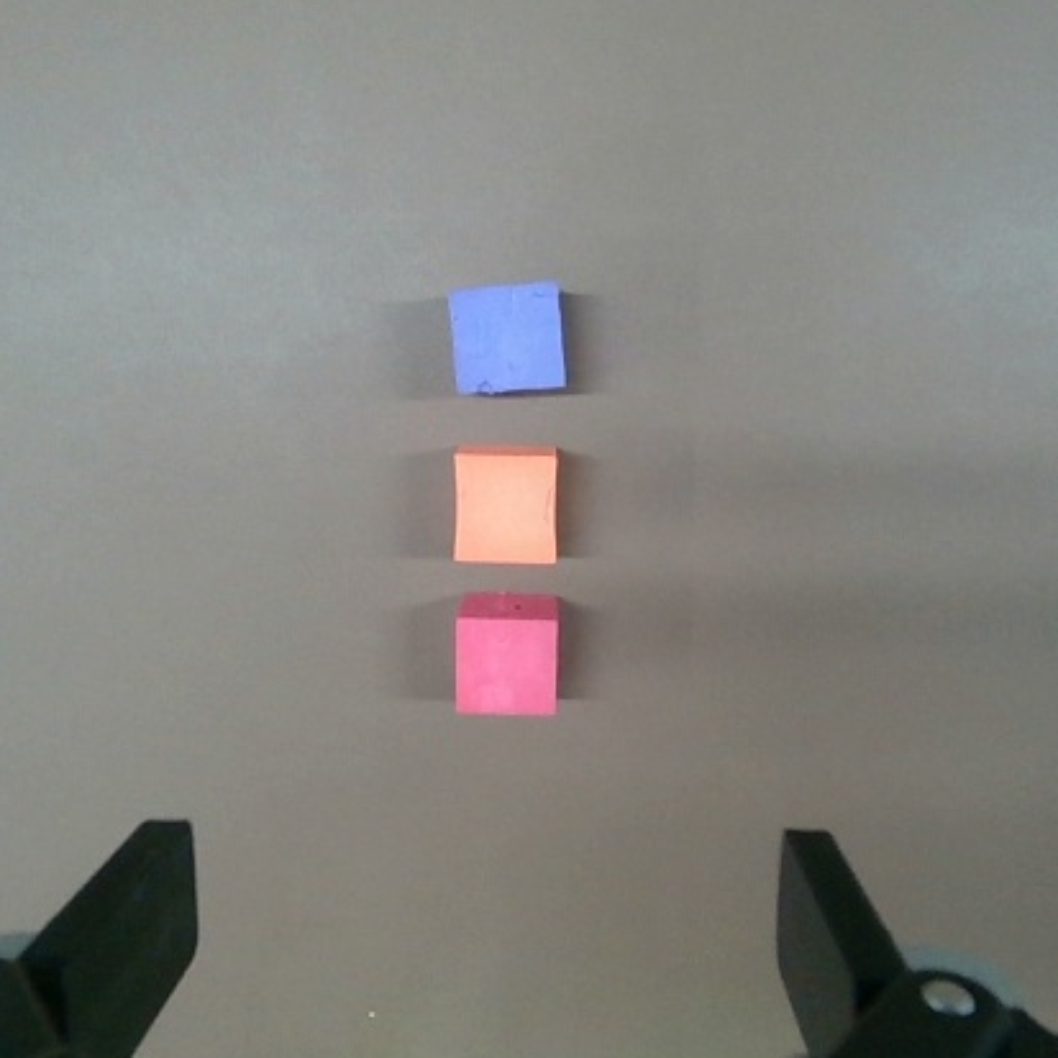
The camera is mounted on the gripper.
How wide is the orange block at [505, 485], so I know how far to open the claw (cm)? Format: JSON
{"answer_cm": 5.7}
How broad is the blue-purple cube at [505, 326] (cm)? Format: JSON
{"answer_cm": 6.0}
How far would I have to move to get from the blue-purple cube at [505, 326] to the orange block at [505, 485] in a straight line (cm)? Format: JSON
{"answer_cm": 9.1}
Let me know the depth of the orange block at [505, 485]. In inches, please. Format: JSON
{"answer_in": 22.8}
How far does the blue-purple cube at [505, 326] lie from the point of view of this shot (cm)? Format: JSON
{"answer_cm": 55.8}
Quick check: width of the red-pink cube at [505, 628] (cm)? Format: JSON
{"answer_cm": 5.9}
